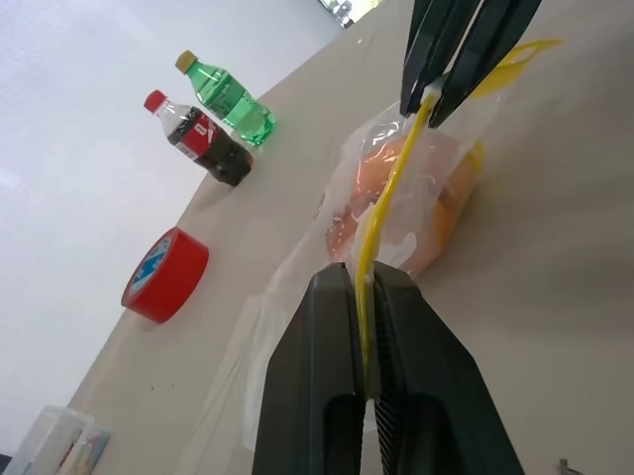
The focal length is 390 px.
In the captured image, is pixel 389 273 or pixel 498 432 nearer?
pixel 498 432

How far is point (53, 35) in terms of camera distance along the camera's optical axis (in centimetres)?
70.9

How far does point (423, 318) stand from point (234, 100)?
20.72 inches

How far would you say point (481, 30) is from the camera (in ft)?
0.380

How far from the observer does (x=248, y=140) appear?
58.7 centimetres

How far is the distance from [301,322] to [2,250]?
77.3 centimetres

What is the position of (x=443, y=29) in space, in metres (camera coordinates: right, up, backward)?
(0.040, 0.068, -0.125)

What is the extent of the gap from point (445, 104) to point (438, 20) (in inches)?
1.03

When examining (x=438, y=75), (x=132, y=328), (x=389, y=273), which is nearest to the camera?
(x=389, y=273)

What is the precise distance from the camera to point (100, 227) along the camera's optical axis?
720 mm

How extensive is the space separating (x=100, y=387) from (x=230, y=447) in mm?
326

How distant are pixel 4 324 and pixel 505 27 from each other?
805 millimetres

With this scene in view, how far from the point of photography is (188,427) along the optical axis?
0.895ft

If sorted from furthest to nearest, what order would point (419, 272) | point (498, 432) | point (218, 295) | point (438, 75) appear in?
point (218, 295)
point (419, 272)
point (438, 75)
point (498, 432)

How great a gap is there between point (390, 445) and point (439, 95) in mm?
109

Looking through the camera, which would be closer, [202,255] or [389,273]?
[389,273]

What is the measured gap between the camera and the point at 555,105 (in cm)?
20.2

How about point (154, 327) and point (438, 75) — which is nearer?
point (438, 75)

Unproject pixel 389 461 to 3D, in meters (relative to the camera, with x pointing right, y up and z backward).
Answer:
(0.012, -0.039, -0.067)

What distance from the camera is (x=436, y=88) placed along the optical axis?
13.1 centimetres

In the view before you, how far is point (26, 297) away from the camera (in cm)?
65.6

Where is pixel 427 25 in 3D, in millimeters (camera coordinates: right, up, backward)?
(35, 69, -125)

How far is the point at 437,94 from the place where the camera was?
0.131m
